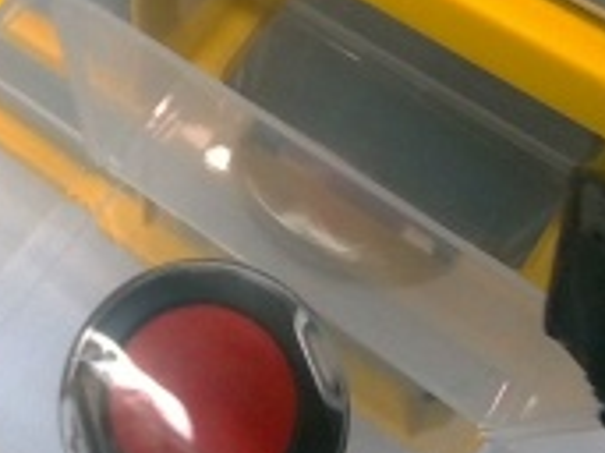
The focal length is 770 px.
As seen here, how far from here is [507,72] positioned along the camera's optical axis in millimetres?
118

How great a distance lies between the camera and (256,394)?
0.557 ft

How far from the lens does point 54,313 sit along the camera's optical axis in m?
0.29

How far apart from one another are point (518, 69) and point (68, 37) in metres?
0.08

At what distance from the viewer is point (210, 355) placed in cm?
17.1

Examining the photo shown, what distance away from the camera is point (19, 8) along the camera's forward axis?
5.03 inches

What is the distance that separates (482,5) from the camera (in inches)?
4.37

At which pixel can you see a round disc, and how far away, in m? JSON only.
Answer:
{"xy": [203, 408], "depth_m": 0.166}

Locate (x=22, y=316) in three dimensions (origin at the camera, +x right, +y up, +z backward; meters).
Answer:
(-0.110, -0.036, -0.292)

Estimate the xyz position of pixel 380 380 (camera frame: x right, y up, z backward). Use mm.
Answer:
(24, -50, -266)

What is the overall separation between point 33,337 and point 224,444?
0.15 meters

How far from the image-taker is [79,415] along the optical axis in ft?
0.53

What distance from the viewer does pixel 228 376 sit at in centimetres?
17.0
